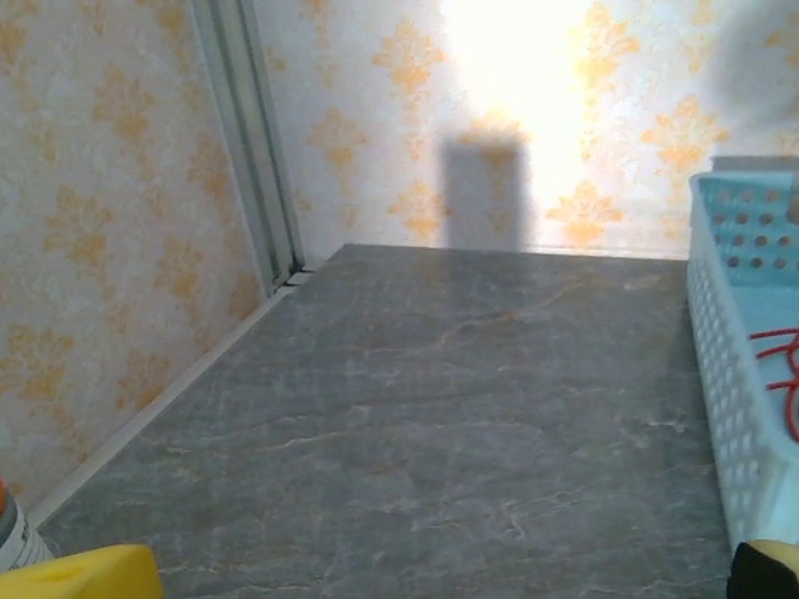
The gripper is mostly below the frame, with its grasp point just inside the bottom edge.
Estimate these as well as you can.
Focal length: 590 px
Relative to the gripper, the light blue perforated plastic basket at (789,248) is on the right.
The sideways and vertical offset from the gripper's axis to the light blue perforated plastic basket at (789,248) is 0.241 m to the right and 0.034 m down.
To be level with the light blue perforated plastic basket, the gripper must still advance 0.327 m.
